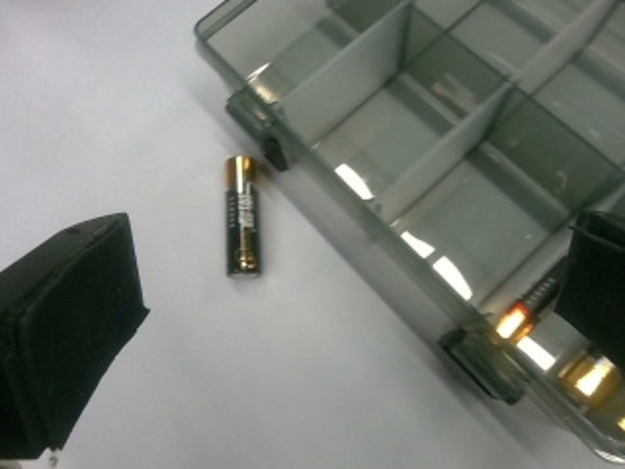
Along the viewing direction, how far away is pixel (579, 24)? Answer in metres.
Approx. 0.142 metres
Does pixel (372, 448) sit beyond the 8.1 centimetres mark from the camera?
Yes
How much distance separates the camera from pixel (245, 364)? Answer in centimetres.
Approx. 16.5 centimetres
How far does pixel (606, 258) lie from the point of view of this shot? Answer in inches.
Approx. 2.9 inches
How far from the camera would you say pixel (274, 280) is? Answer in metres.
Approx. 0.172 metres
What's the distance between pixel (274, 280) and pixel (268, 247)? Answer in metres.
Approx. 0.014 metres
